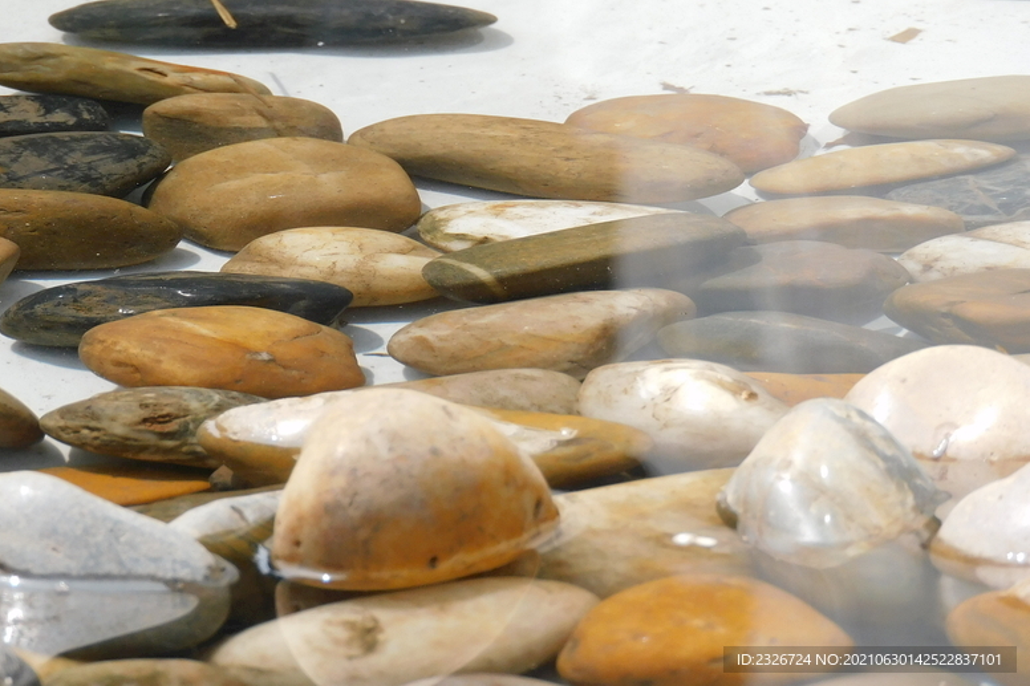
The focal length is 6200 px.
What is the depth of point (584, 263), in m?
1.47
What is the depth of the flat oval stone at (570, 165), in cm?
152.1
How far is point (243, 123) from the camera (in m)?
1.53
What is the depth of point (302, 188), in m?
1.50
